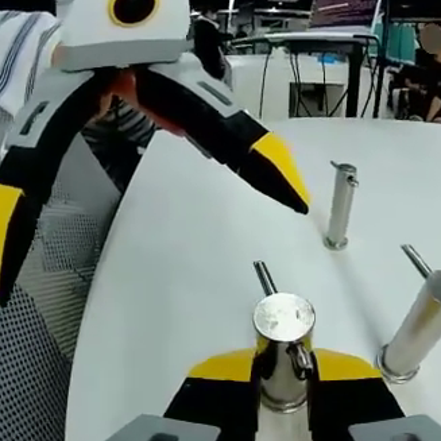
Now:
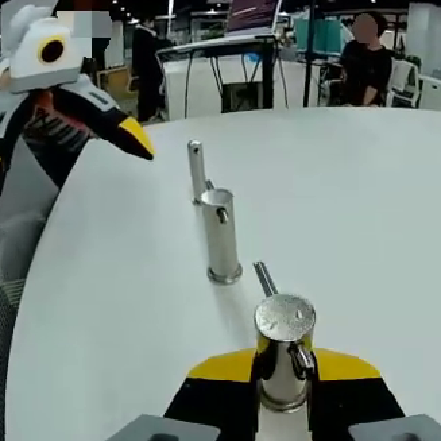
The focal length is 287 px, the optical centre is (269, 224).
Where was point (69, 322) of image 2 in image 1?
hidden
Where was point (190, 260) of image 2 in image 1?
[345, 348]
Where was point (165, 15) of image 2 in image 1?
[225, 9]
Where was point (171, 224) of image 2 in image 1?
[303, 280]
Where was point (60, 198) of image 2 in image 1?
[122, 210]
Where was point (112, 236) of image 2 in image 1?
[213, 291]
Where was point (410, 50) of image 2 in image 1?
out of view
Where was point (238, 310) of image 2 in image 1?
hidden
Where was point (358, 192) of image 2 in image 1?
out of view
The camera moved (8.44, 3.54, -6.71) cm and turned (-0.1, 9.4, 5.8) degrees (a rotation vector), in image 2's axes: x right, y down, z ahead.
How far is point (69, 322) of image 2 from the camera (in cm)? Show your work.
Match in image 1: hidden, so can't triangulate
Depth by eye ~ 15.4 cm
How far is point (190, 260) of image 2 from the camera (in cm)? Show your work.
Match in image 1: (345, 348)
Lens distortion: too large to triangulate
Depth by eye ~ 21.3 cm
